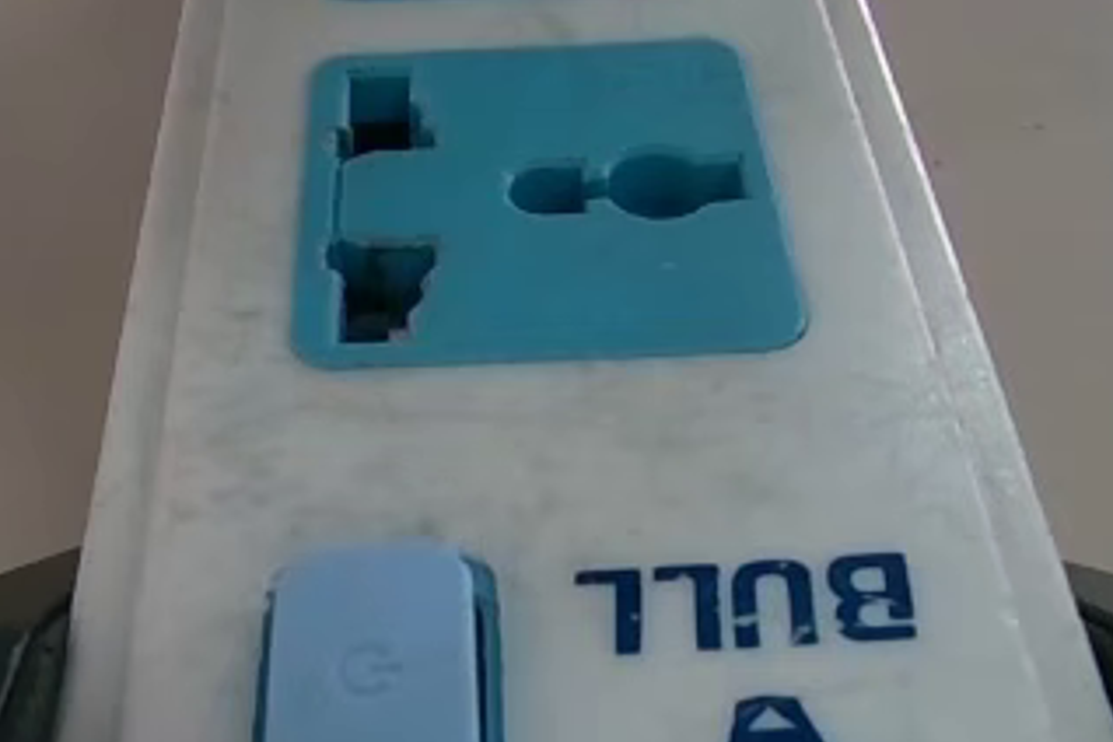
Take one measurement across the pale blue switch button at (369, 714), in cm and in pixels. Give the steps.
Physical span ~ 1.1 cm
Opposite edges: (257, 714), (484, 714)
Span in the image = 484 - 257 = 227 px
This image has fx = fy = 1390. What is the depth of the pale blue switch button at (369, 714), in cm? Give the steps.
Depth = focal length * physical span / span in the image = 1390 * 1.1 / 227 = 6.7 cm
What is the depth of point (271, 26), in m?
0.109
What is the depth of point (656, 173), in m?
0.098
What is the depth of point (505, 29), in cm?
10.5
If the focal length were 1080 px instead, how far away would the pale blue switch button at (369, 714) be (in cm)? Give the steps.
Depth = focal length * physical span / span in the image = 1080 * 1.1 / 227 = 5.2 cm
